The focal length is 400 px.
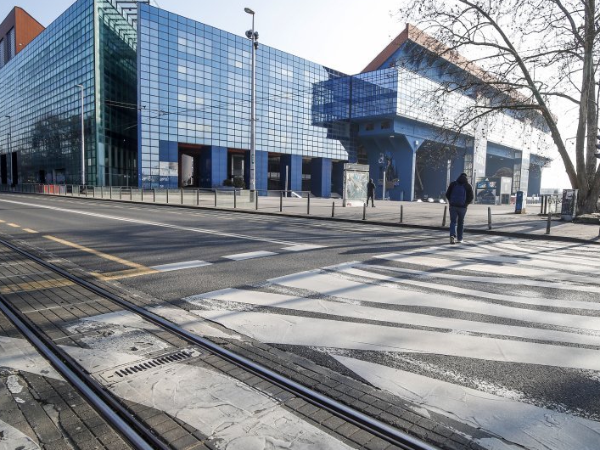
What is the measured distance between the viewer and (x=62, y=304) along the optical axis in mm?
4849

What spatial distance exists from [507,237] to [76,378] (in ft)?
47.2

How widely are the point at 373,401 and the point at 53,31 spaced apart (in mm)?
72772

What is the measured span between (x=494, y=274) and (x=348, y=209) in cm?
1934

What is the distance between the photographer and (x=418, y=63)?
22450 mm

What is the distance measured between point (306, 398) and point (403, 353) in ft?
4.04

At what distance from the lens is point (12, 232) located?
1161 centimetres

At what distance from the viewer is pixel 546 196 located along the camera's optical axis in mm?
26582

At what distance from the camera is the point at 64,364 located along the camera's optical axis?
10.6ft

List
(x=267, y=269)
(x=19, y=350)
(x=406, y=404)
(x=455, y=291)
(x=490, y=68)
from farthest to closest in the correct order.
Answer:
(x=490, y=68) → (x=267, y=269) → (x=455, y=291) → (x=19, y=350) → (x=406, y=404)

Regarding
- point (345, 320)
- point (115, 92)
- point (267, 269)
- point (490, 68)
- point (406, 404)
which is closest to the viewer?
point (406, 404)

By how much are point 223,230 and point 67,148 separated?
172 ft

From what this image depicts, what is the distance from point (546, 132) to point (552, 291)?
26384 millimetres

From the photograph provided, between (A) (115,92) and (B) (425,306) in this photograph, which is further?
(A) (115,92)

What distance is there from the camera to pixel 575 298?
5.73 meters

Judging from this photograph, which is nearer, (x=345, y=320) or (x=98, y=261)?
(x=345, y=320)

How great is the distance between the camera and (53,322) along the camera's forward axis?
4.22 metres

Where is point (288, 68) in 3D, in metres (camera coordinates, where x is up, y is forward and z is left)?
(25.64, 66.49, 1.99)

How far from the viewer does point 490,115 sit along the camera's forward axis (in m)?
24.4

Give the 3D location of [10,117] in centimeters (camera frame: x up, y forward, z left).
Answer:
(1929, 7109, 5203)

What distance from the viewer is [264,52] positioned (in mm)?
62376

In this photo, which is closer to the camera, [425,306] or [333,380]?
[333,380]

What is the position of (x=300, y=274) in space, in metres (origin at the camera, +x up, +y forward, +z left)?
(-0.84, 6.81, -0.01)
